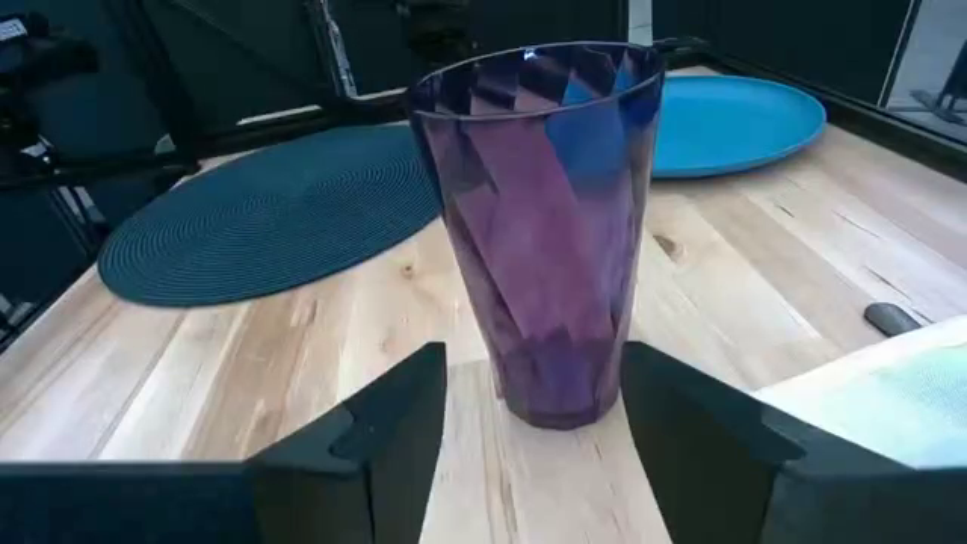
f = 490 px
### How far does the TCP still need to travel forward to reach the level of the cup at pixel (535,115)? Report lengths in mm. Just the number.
44

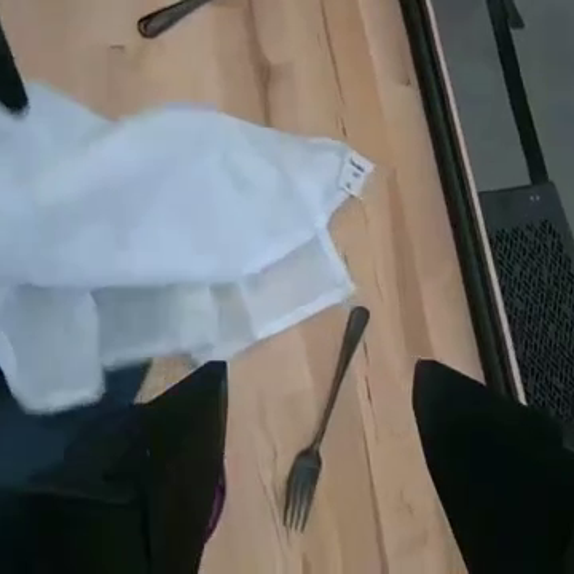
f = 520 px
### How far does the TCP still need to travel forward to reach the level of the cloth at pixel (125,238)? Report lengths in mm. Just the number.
310

